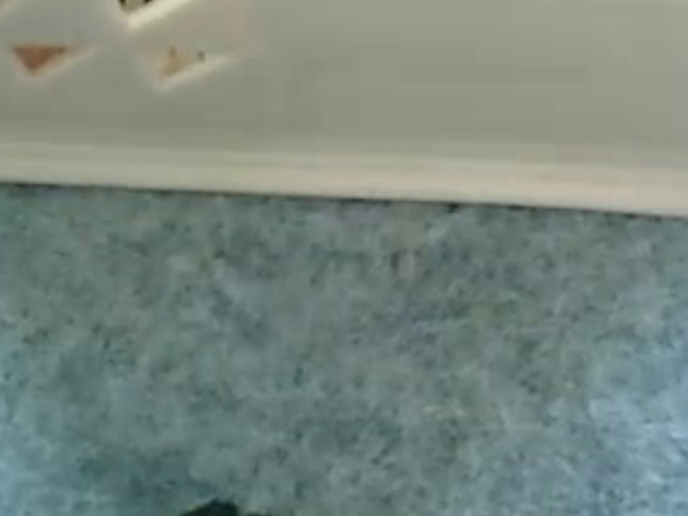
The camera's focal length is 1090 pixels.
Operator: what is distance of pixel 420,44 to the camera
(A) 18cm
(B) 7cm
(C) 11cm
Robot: (C)
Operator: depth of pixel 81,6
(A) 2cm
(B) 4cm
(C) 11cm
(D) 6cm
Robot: (C)
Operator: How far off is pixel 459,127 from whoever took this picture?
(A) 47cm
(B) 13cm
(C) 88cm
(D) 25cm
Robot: (B)
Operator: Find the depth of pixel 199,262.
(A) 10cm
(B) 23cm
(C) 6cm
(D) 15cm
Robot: (D)
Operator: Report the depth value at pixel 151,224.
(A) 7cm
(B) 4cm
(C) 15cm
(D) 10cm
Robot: (C)
